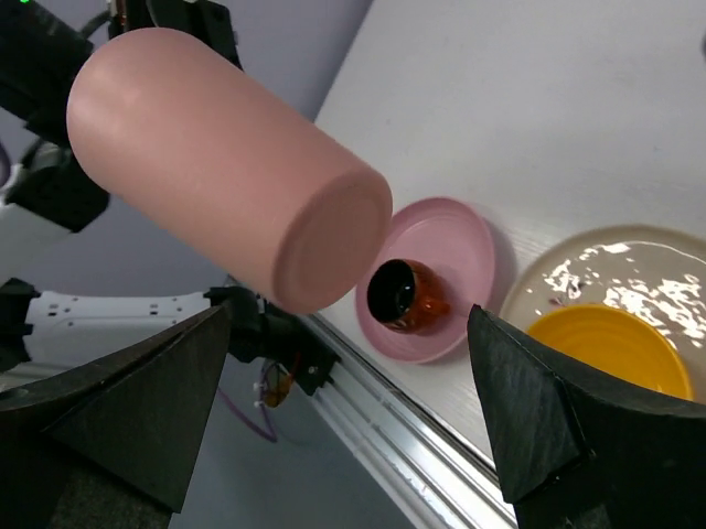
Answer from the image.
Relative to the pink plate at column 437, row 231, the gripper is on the left.
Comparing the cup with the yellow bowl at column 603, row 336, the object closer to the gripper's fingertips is the yellow bowl.
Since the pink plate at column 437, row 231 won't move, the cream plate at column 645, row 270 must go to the left in the image to meet it.
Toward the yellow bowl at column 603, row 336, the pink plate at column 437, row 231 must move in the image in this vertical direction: down.
